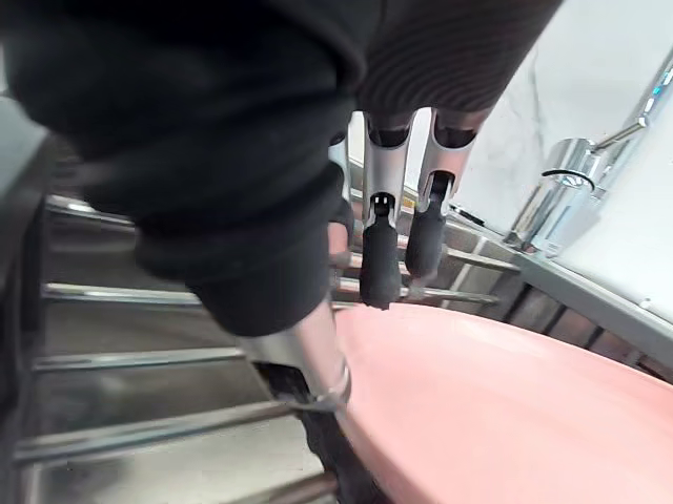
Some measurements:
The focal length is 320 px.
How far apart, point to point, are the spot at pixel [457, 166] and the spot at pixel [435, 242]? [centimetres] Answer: Roughly 3.3 centimetres.
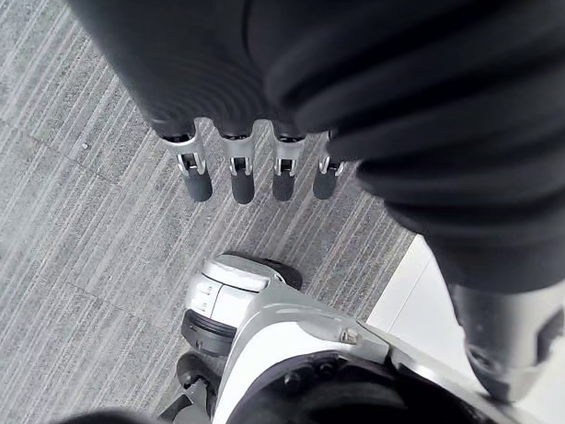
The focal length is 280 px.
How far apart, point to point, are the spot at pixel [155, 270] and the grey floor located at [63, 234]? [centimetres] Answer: Roughly 18.4 centimetres.
